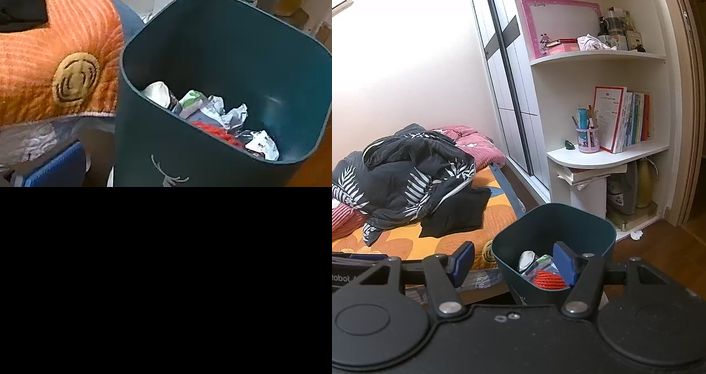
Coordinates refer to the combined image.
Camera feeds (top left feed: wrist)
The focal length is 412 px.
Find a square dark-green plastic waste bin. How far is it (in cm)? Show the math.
Pixel: (222, 144)
Edge pixels: (120, 78), (297, 169)
Size in pixels = √((297 - 120)² + (169 - 78)²) = 199 px
Real size ≈ 19.4 cm
Distance from the camera = focal length × real size / size in pixels = 412 × 19.4 / 199 = 40.2 cm
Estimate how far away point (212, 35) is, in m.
0.586
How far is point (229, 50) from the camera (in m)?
0.595
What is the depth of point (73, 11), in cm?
53.5
